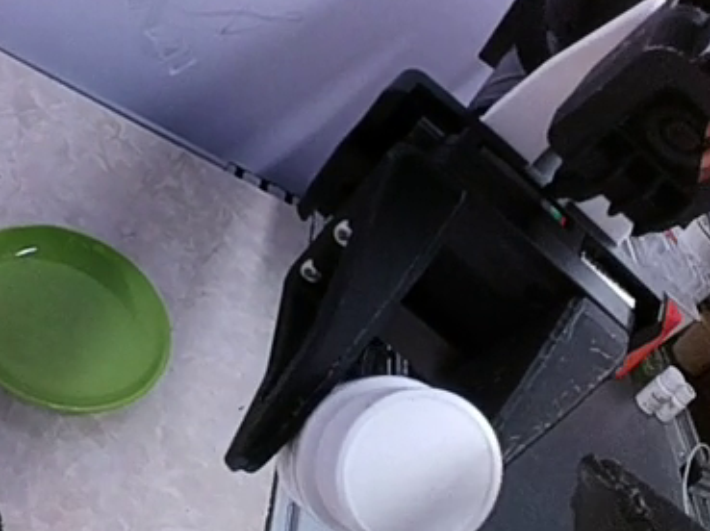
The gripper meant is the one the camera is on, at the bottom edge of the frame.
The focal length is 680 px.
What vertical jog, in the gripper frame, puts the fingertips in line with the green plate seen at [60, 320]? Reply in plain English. Shift 18.5cm down.
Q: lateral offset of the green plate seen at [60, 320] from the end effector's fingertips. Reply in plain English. Estimate: 14.4cm to the left.
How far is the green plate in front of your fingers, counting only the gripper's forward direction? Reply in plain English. 27.9cm forward.
